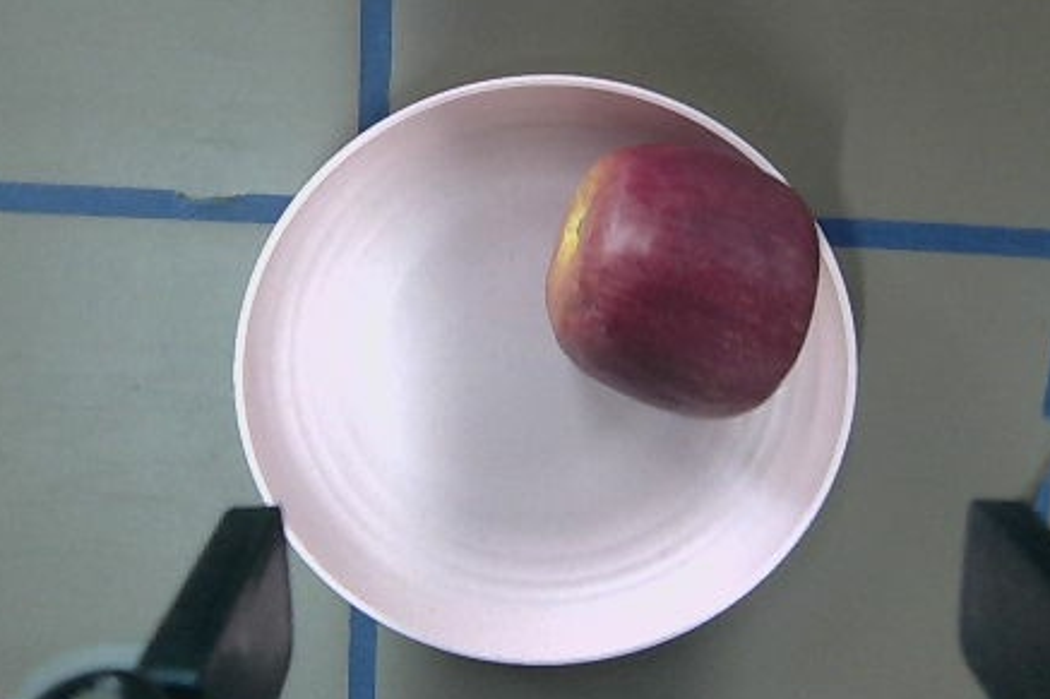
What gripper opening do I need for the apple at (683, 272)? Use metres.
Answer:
0.075 metres
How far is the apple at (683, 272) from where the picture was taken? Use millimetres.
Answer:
296 millimetres
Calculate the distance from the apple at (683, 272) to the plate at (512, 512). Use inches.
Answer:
5.4 inches
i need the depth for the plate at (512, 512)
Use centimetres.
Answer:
39.3 centimetres
